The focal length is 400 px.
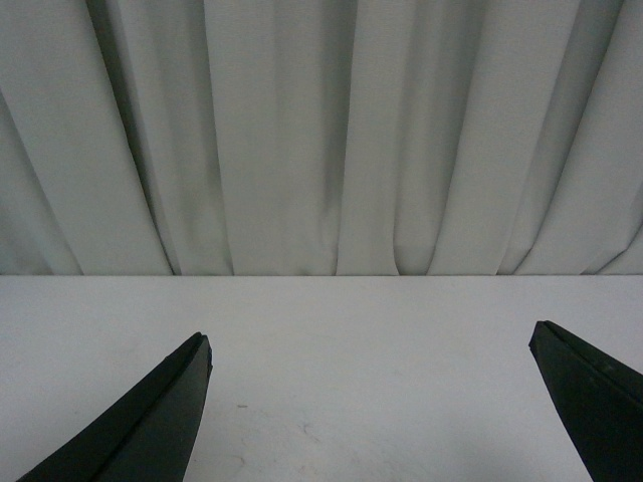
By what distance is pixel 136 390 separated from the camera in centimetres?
7.7

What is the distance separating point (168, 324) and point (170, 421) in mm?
437

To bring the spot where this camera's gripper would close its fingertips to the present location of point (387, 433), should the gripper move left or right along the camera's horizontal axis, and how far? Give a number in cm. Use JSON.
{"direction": "right", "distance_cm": 5.1}

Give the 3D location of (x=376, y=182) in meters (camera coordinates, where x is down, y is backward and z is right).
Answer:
(-0.072, -0.452, 0.061)

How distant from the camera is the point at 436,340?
458mm

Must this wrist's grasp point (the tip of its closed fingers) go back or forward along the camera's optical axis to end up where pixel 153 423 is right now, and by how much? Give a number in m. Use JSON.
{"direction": "back", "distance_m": 0.028}

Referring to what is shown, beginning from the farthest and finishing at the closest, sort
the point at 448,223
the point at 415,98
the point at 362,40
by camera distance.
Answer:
1. the point at 448,223
2. the point at 415,98
3. the point at 362,40

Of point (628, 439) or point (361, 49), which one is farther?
point (361, 49)

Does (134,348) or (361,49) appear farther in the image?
(134,348)

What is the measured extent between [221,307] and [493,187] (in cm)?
35.9

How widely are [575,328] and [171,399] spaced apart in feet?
1.71

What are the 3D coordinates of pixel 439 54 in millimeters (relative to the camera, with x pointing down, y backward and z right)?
(-189, -393, 116)

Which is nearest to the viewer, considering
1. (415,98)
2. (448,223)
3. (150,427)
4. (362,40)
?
(150,427)

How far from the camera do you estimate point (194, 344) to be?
91 mm

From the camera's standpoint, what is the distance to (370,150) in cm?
42.7

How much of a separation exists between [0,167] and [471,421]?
1.919 ft

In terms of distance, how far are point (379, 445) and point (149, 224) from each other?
0.38 metres

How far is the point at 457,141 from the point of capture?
44.2cm

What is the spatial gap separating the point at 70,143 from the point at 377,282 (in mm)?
408

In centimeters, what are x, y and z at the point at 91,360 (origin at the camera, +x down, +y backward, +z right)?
(12.6, -43.4, -25.1)

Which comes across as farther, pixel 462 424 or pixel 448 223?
pixel 448 223

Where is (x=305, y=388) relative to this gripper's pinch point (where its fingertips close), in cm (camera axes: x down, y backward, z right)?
(12.0, -30.0, -2.4)

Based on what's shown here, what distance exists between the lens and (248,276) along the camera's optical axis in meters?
0.57

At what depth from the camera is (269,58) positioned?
382 mm

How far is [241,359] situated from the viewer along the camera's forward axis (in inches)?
17.11

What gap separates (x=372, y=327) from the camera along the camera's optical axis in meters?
0.48

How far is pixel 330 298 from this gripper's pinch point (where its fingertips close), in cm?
42.8
